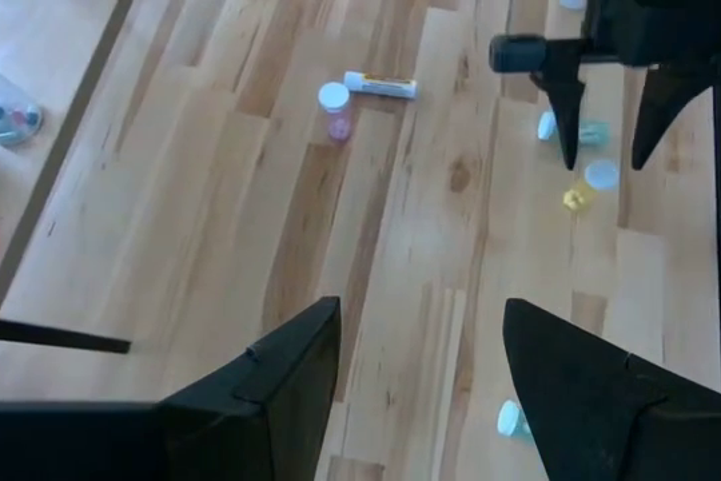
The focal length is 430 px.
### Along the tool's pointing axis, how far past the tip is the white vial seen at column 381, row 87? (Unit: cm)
36.6

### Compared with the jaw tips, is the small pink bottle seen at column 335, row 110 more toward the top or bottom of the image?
top

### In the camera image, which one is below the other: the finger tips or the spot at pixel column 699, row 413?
the spot at pixel column 699, row 413

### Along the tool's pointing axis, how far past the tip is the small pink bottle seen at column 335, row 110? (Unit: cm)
29.5

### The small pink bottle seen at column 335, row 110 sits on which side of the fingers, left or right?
left

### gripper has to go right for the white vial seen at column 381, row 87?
nope

